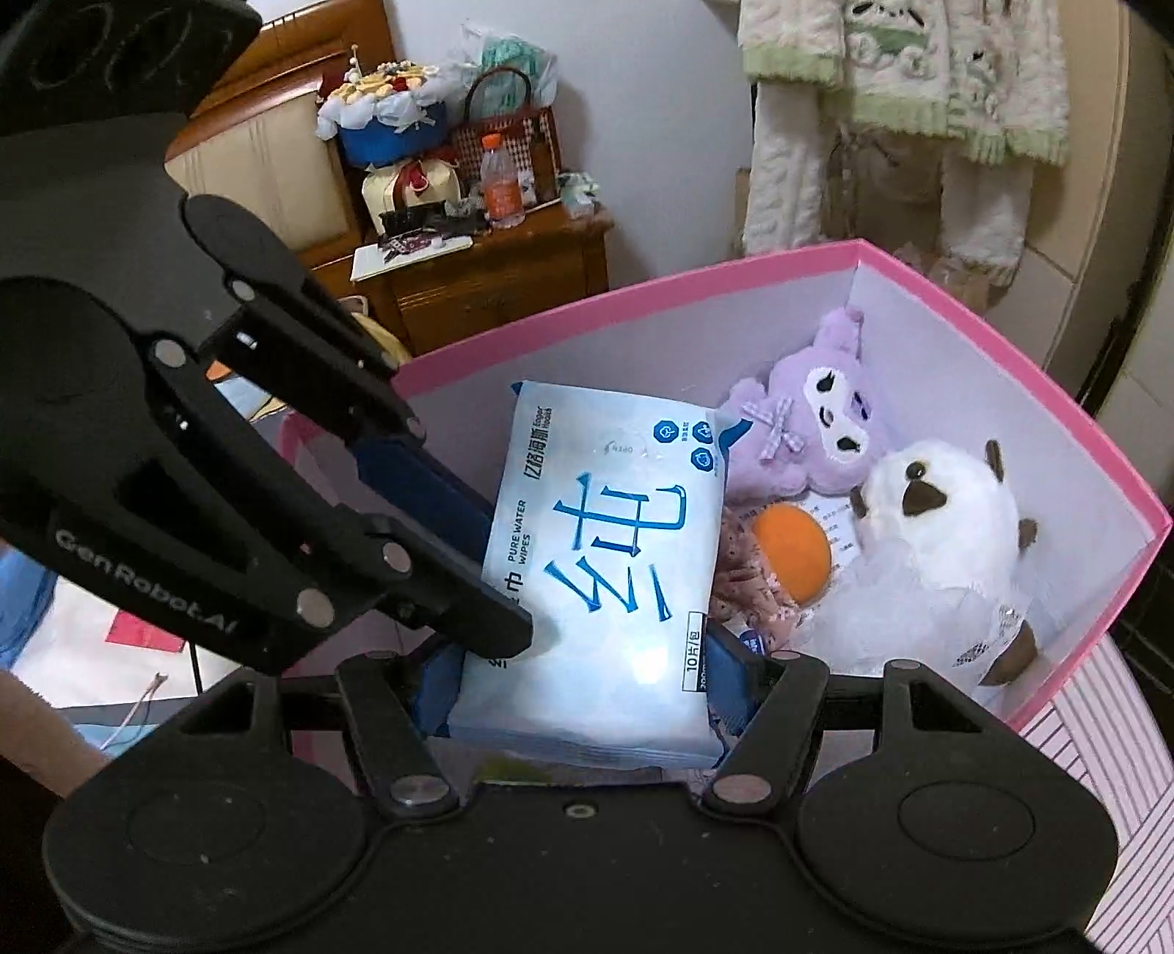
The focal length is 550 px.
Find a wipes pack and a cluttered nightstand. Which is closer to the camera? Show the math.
Wipes pack: pixel (613, 485), depth ≈ 15.5 cm
Cluttered nightstand: pixel (536, 266), depth ≈ 86.0 cm
Compare the depths: 15.5 < 86.0
Closer: wipes pack
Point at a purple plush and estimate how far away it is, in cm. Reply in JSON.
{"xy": [817, 435], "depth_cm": 23.9}
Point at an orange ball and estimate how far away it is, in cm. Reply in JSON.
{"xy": [792, 541], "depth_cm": 20.5}
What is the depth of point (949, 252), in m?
0.74
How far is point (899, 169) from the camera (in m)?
0.81
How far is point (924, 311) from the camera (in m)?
0.20
